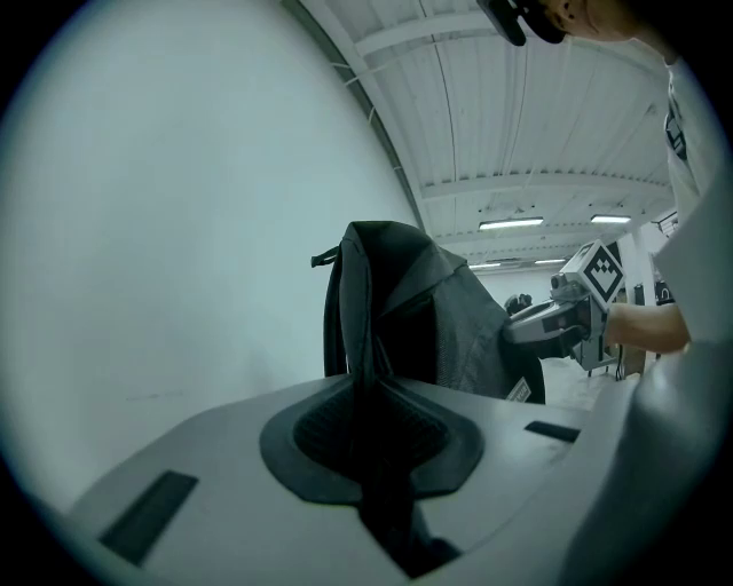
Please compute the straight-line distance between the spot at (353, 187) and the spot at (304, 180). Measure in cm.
They're about 40.3 centimeters apart.
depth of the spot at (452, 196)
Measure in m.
It's about 2.197 meters away.
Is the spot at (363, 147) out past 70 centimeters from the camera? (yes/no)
Yes
